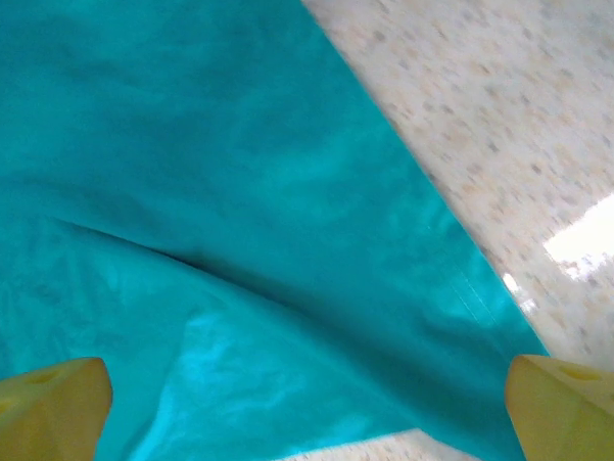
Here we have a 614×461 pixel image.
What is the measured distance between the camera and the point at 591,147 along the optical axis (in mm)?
145

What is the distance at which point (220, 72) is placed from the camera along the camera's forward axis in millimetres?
186

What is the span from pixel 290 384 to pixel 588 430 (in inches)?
6.57

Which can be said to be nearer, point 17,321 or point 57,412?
point 57,412

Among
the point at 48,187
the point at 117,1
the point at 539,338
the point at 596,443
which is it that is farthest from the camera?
the point at 48,187

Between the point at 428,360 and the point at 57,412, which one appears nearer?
the point at 57,412

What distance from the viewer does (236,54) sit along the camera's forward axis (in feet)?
0.595

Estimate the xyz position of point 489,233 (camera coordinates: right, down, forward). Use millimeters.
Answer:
(75, 1, 165)

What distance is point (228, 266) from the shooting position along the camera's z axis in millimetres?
212

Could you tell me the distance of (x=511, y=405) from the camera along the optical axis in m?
0.093

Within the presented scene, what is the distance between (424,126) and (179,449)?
251 mm

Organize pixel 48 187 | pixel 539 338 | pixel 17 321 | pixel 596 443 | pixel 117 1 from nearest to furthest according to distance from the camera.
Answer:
1. pixel 596 443
2. pixel 539 338
3. pixel 117 1
4. pixel 48 187
5. pixel 17 321

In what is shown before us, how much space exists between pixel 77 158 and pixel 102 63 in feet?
0.184

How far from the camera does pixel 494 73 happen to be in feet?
0.489

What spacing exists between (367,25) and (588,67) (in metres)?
0.081

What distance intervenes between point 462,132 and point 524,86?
0.026m

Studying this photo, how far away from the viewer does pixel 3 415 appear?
0.212ft

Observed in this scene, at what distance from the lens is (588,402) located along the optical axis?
0.069 m

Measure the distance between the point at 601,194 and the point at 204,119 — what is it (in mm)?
171

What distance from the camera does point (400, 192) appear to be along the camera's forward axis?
171 mm

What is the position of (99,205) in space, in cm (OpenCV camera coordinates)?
(-11.9, -1.4, 22.7)

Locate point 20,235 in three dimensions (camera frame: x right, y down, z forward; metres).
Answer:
(-0.189, 0.003, 0.259)

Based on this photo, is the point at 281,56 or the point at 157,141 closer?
the point at 281,56
